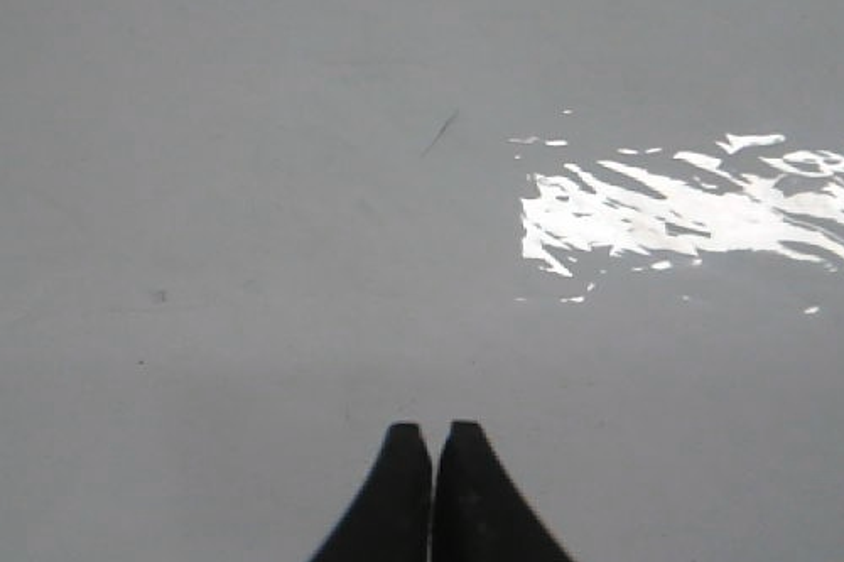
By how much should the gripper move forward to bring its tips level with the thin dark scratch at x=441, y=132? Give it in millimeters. Still 135 millimeters.
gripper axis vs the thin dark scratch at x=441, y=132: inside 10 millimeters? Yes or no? No
